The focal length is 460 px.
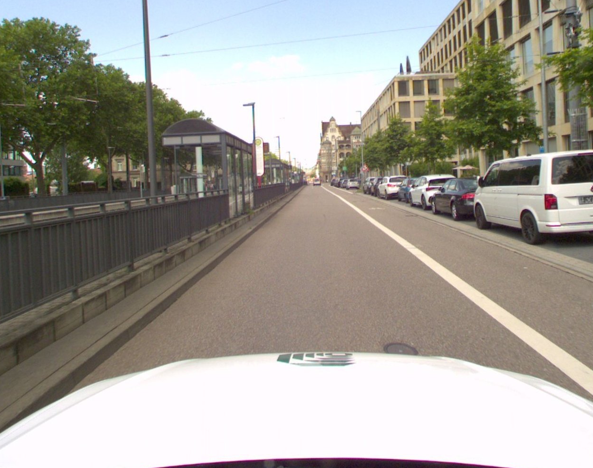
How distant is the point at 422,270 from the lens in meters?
7.68

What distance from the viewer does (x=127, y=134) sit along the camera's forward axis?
183ft

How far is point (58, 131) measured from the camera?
41.0 metres

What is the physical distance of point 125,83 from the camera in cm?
4751

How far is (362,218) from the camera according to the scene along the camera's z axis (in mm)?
17956

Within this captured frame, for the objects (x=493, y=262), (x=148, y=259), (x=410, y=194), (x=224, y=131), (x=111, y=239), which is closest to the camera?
(x=111, y=239)

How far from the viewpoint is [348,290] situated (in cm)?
655

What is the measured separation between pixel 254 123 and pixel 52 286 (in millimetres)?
16731

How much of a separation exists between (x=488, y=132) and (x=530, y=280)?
16.8 meters

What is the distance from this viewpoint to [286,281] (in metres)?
7.21

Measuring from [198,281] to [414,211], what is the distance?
48.5 ft

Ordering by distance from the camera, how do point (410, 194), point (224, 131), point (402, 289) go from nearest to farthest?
point (402, 289)
point (224, 131)
point (410, 194)

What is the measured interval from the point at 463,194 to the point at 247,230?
7065mm

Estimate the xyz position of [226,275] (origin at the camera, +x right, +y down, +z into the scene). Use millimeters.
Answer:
(-1137, 640, 7688)

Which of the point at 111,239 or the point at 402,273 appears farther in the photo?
the point at 402,273

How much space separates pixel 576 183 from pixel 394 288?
17.0 feet

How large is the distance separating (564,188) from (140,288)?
8.10 m

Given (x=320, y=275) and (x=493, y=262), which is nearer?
(x=320, y=275)

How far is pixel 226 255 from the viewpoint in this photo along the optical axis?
950 cm

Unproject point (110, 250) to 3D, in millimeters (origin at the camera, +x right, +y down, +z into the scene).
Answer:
(-2235, 175, 5674)

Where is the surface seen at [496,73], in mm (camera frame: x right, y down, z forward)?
(9962, -7852, 21921)

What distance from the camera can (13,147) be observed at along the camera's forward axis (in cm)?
4382

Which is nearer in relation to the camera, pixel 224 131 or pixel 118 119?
pixel 224 131
